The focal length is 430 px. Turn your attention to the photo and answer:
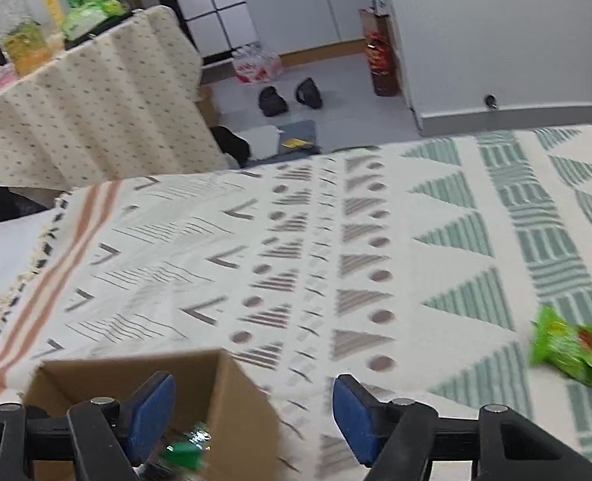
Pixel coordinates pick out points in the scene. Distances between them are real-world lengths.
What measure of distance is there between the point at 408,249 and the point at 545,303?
0.14 m

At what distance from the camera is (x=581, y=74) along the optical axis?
47.92 inches

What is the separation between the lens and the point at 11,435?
0.209 feet

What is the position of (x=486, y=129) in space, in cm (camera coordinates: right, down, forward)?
(67.8, -39.9, 138.1)

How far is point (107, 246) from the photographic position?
0.55 meters

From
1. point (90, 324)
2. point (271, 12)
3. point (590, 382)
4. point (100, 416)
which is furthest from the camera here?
point (271, 12)

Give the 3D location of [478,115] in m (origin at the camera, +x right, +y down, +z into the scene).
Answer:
(0.652, -0.448, 1.385)

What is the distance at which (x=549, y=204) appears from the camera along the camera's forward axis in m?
0.38

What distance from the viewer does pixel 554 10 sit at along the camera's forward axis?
1.11m

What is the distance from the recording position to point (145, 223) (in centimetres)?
56.0

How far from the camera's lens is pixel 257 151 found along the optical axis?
1674 mm

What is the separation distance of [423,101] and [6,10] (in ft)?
4.37

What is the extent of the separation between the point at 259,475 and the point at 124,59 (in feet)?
2.48

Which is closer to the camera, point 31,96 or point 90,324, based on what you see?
point 90,324

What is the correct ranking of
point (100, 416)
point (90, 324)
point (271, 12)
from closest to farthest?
1. point (100, 416)
2. point (90, 324)
3. point (271, 12)

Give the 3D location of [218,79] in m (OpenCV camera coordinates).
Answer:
(-0.492, -1.081, 2.693)

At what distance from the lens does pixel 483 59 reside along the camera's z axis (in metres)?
1.30

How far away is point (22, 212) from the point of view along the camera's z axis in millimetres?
1159

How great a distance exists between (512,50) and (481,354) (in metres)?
1.37

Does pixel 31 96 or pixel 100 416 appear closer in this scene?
pixel 100 416

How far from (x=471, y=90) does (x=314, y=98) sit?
72.3cm

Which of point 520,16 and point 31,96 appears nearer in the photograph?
point 31,96

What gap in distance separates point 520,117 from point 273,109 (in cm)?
108.6
